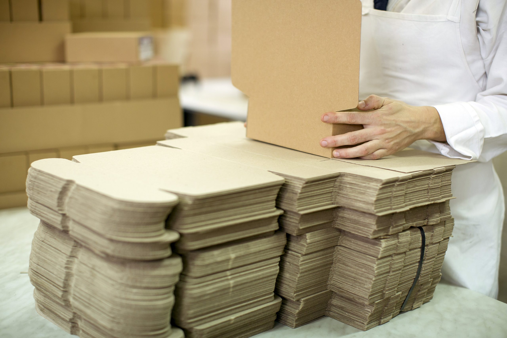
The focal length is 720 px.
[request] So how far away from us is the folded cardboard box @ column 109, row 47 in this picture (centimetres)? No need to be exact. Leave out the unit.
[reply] 246
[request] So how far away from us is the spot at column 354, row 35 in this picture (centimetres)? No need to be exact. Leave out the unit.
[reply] 159
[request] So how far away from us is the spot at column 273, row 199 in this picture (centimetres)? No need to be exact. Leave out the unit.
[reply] 151
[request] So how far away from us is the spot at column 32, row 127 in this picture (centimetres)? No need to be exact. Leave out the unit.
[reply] 215
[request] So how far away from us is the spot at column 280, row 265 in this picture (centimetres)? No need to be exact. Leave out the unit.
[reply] 158
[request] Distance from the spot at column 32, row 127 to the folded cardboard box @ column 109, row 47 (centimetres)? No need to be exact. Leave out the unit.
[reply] 46
